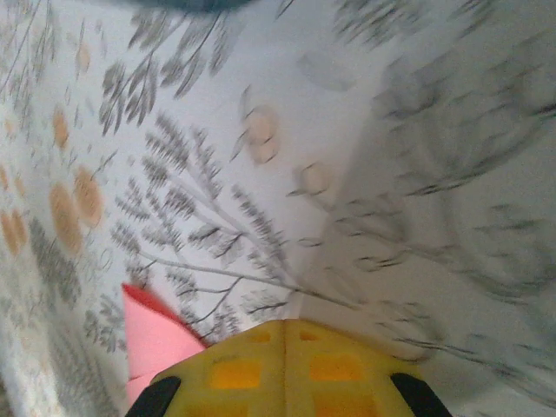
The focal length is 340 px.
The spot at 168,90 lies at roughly 10.6 cm from the camera.
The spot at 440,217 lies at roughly 6.3 cm from the camera.
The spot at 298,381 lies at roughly 6.1 cm from the camera.
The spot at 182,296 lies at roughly 12.7 cm from the camera.
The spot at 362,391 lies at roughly 5.8 cm from the camera.
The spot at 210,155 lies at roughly 10.0 cm from the camera.
